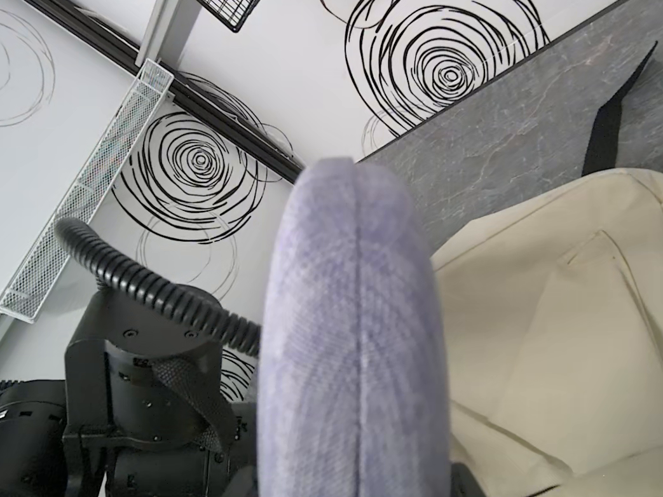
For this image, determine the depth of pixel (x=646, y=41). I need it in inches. Approximately 15.8 in.
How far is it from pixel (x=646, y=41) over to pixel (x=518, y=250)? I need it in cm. Approximately 25.5 cm.
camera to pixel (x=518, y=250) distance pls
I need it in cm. Approximately 34.0 cm.
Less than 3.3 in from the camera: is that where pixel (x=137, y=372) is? No.
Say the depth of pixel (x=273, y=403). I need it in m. Approximately 0.071 m.
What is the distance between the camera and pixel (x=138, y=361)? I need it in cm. Approximately 19.5 cm.
